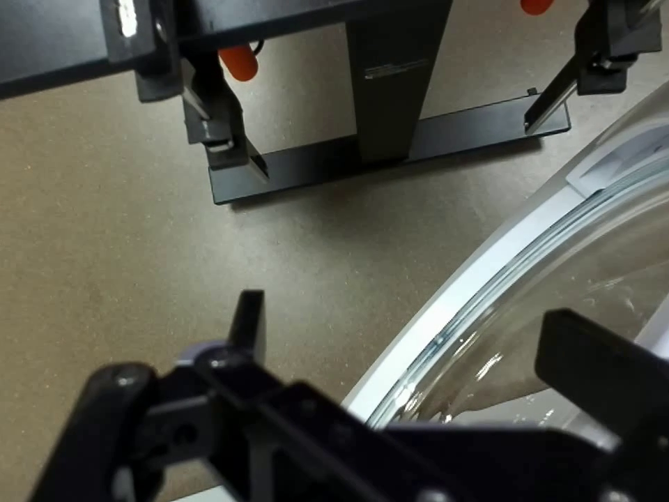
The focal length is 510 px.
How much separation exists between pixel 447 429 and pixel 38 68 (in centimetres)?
22.0

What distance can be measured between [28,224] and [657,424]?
1.057 m

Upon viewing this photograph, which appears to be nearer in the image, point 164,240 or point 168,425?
point 168,425

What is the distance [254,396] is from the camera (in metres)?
0.096

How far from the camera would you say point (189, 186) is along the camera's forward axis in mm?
932

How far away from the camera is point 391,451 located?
0.079 m

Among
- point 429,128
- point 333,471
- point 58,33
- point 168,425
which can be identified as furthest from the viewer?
point 429,128

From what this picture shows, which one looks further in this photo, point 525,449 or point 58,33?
point 58,33

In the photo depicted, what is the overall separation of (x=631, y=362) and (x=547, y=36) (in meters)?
0.933

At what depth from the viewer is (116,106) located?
94.9 cm

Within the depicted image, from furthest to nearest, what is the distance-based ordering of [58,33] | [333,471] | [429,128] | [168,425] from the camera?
1. [429,128]
2. [58,33]
3. [168,425]
4. [333,471]

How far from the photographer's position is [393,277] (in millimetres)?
914

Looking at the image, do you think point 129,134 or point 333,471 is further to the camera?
point 129,134

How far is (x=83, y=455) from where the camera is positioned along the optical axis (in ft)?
0.275

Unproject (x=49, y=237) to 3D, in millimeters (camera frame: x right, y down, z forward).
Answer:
(-536, -26, 931)

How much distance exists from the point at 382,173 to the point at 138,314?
0.514 m

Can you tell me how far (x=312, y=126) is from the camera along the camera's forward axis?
3.083 feet

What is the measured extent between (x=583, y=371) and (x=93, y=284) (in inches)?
36.92

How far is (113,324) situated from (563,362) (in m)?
0.909

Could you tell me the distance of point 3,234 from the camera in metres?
0.934

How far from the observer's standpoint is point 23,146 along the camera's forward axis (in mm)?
948

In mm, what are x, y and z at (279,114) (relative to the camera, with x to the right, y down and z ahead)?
(-102, -253, 944)

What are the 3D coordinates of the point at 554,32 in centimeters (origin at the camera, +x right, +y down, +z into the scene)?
(37.9, -37.9, 91.3)
